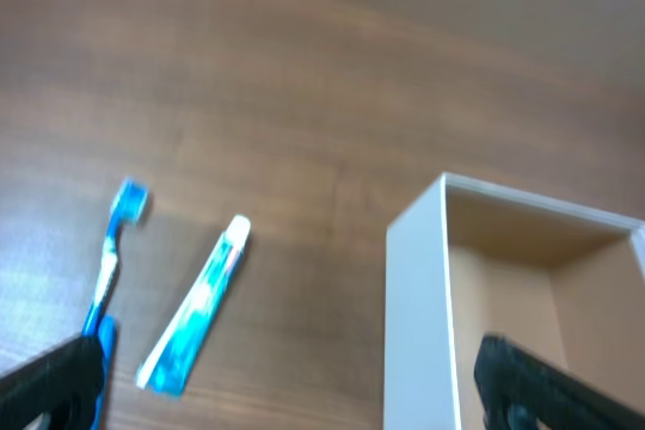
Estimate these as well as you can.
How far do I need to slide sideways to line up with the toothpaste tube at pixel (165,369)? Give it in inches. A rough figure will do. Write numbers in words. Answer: Left four inches
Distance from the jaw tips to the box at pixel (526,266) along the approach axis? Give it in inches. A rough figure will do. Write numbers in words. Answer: Ten inches
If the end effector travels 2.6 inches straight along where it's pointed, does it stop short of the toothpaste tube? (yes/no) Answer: Yes
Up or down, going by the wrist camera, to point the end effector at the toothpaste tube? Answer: Down
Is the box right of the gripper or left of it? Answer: Right
